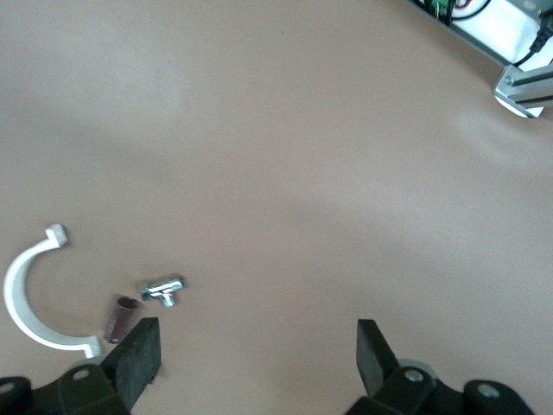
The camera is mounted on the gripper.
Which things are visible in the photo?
In view are a white curved object, a dark brownish cylinder, a shiny metal fitting, black gripper fingers, and part of a metal frame with cables.
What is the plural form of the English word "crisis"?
The plural form of "crisis" is "crises".
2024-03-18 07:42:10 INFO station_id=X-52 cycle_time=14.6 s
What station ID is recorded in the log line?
X-52
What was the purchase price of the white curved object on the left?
The photo cannot show that.
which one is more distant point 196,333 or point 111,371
point 196,333
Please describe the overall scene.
The photo shows a plain beige surface with a few small items gathered toward the lower left. Black gripper fingers extend in from the bottom edge, and part of a metal frame with cables appears in the upper right corner.
